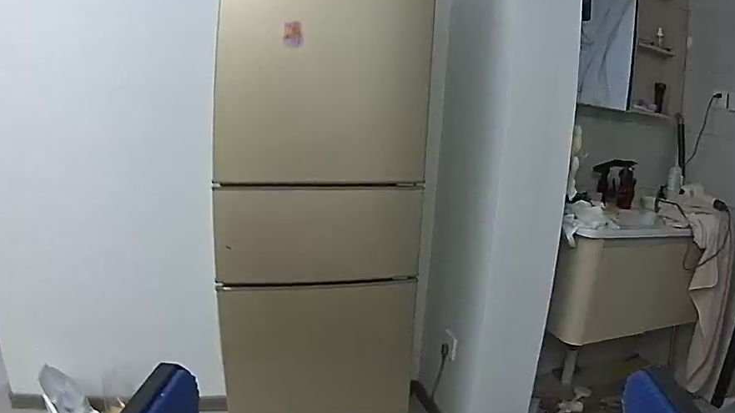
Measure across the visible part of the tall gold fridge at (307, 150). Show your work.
Physical size: about 51.3 cm
Edges: (213, 145), (425, 157)
Size in pixels = sqrt((425 - 213)^2 + (157 - 145)^2) = 212 px
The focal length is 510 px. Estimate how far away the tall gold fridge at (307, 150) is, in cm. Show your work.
Distance = focal length * physical size / size in pixels = 510 * 51.3 / 212 = 123.4 cm
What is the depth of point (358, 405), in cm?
138.2
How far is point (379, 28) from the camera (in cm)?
115.8
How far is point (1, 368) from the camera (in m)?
1.691
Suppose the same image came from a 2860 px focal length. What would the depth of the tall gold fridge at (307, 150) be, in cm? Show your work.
Distance = focal length * physical size / size in pixels = 2860 * 51.3 / 212 = 692.1 cm
